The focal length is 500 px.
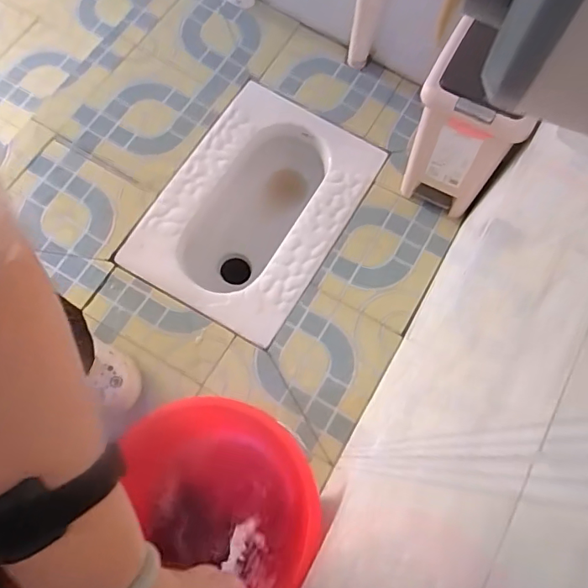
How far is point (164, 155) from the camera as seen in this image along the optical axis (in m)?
1.226

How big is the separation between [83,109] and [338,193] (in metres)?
0.684

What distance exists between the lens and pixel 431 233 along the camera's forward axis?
1.185m

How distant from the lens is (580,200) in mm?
933

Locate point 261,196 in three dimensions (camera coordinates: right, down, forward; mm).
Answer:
(-85, -256, 1318)

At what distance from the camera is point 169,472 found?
0.880m

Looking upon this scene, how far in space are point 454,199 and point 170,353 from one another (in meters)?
0.720

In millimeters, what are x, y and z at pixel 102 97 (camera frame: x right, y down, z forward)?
(-502, -515, 1319)

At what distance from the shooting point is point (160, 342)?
43.60 inches

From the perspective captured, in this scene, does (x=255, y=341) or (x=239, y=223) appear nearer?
(x=255, y=341)

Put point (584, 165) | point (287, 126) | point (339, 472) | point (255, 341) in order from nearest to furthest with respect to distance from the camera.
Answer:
point (584, 165)
point (339, 472)
point (255, 341)
point (287, 126)

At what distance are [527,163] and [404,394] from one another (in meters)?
0.505

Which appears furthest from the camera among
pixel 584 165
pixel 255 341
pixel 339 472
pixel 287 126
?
pixel 287 126

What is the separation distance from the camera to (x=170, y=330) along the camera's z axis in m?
1.106

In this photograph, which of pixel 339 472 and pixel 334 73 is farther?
pixel 334 73

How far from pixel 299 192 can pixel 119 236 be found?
0.456 metres

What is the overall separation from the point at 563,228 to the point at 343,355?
516mm

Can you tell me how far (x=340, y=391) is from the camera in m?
1.055

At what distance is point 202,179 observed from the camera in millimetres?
1192

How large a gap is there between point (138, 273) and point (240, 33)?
72.3 cm

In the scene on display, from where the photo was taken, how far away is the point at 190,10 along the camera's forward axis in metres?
1.410

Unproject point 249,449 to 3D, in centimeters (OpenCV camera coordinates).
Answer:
(-7.7, 27.1, 87.5)
